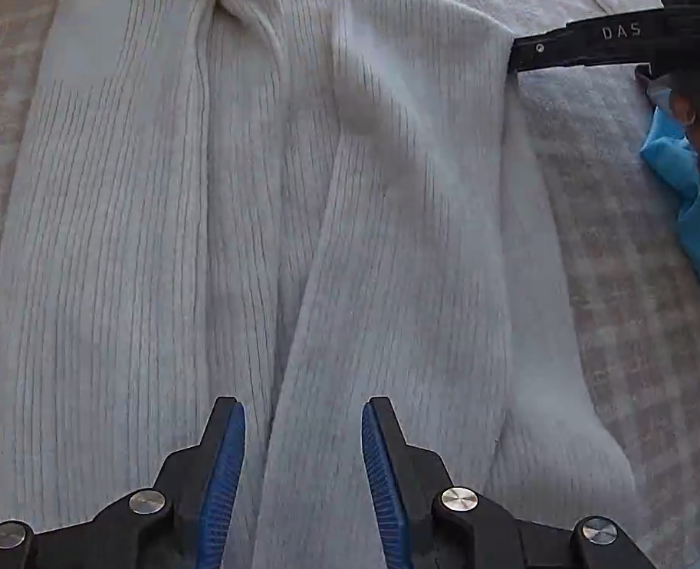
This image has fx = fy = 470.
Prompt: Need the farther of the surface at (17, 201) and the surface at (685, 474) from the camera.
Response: In this photo, of the surface at (17, 201) and the surface at (685, 474), the more distant one is the surface at (685, 474).

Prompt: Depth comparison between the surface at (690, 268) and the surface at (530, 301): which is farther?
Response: Out of the surface at (690, 268) and the surface at (530, 301), the one further from the camera is the surface at (690, 268).

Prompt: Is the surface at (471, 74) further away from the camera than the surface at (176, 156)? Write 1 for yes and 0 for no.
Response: 1

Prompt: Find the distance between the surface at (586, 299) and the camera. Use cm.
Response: The camera sees the surface at (586, 299) at a depth of 23.3 cm.

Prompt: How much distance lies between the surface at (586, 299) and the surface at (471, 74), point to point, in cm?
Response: In the real scene, the surface at (586, 299) and the surface at (471, 74) are separated by 13.9 cm, point to point.

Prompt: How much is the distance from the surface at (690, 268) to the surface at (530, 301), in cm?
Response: The Euclidean distance from the surface at (690, 268) to the surface at (530, 301) measures 17.2 cm.

